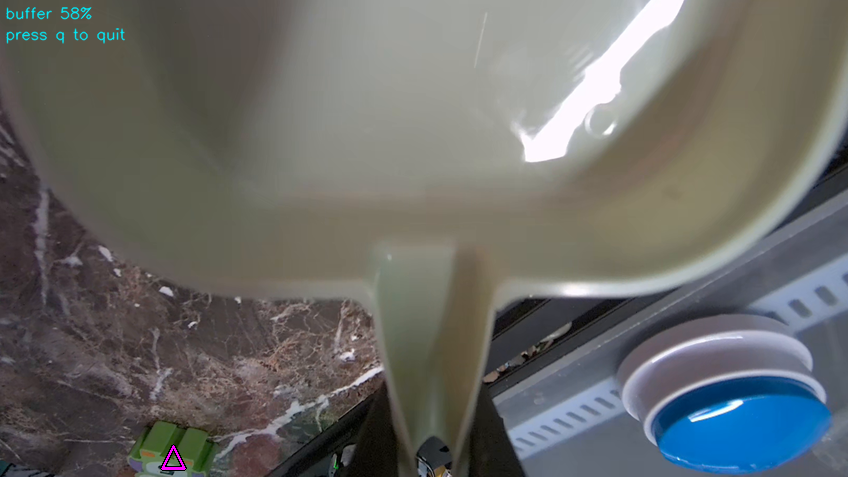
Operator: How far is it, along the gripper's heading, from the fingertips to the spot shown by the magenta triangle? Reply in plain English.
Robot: 8.8 cm.
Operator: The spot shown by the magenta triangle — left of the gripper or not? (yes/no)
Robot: yes
